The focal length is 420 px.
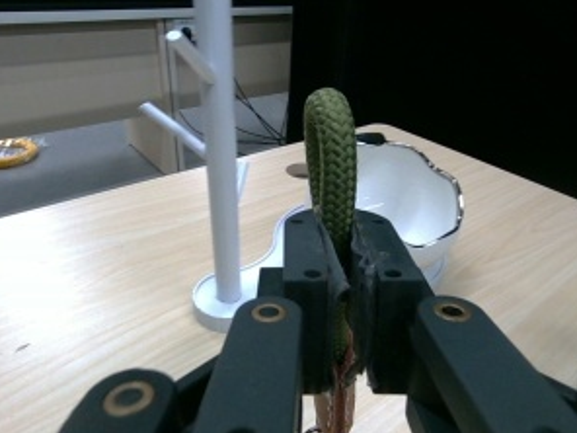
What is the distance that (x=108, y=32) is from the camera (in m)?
1.467

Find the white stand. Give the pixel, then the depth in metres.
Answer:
(215, 139), 0.266 metres

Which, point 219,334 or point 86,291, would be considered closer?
point 219,334

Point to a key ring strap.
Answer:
(330,166)

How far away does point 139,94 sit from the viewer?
1648 millimetres

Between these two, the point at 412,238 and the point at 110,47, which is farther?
the point at 110,47

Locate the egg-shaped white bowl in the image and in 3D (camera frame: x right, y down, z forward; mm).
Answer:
[408,199], at (117, -16, 410)

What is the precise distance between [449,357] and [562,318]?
1.219 feet

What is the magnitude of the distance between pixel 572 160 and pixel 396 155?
0.849 meters

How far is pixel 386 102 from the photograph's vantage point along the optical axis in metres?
1.452

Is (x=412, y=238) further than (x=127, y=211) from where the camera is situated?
No

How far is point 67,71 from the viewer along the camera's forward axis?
1.442 meters

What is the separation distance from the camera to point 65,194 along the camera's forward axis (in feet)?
5.813

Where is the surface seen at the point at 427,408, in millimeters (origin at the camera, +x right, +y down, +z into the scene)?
(25, 34, 74)

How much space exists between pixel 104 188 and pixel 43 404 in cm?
167.9

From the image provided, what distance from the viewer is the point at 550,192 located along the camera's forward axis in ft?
1.839

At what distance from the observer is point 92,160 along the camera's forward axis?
204.5cm

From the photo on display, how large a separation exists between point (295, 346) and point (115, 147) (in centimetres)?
233.6

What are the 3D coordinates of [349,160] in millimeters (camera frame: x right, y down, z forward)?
(14, -13, 99)

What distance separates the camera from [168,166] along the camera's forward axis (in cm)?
189.8
